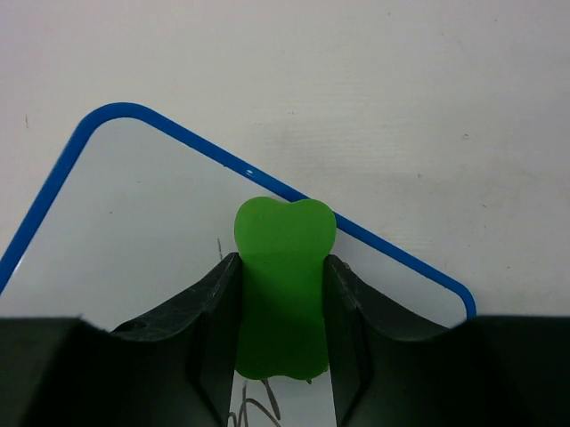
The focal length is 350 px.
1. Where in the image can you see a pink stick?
No pink stick in this image
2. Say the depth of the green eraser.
5.3 inches
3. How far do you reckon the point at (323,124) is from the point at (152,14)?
8.9 inches
